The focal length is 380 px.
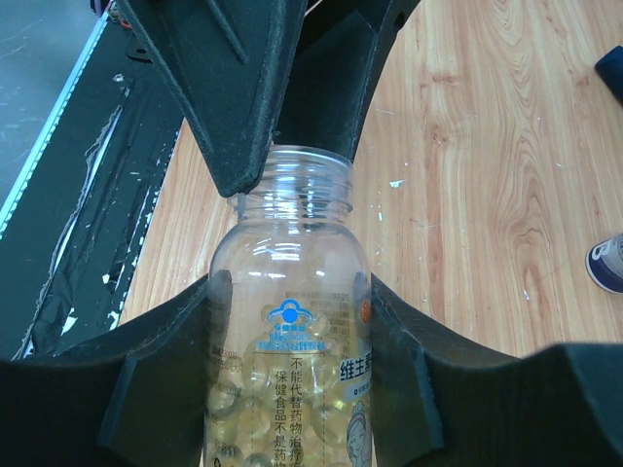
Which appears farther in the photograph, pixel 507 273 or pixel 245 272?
pixel 507 273

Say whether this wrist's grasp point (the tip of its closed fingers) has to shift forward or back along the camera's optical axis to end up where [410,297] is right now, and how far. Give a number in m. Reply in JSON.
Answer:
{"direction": "forward", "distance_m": 0.187}

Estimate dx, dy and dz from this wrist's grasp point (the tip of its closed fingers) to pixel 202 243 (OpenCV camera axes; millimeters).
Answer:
(-88, -8, 189)

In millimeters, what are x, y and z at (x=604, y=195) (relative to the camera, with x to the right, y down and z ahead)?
(317, -39, 402)

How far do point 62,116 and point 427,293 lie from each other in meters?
0.394

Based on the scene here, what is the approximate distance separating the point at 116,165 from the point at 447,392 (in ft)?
1.241

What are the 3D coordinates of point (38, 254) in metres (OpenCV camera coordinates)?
(-0.229, 0.020, 0.318)

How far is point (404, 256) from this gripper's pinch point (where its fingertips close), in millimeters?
224

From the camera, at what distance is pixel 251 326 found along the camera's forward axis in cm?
9.5

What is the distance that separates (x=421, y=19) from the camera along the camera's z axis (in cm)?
49.1

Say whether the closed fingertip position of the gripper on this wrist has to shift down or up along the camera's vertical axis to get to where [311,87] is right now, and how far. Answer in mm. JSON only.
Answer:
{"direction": "up", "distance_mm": 76}

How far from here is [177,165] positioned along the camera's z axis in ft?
1.206

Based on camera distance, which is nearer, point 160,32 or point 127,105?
point 160,32

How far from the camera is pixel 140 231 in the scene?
33.8 cm

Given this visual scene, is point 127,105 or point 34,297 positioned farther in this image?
point 127,105

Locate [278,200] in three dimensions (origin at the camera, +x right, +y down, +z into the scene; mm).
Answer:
(-8, -8, 103)

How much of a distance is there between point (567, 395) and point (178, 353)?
3.19 inches

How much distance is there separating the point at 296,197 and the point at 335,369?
0.045 m

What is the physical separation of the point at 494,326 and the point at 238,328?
304 millimetres

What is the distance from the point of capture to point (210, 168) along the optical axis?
0.349 ft

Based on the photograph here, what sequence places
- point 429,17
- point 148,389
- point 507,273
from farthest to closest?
point 429,17 > point 507,273 > point 148,389

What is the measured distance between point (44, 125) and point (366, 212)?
327mm

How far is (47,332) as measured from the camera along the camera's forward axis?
29.4 centimetres

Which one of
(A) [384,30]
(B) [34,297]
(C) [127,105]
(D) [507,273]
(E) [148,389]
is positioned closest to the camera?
(E) [148,389]

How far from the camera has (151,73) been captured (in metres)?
0.408

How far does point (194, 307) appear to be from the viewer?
0.105 metres

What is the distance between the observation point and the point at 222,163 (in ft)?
0.341
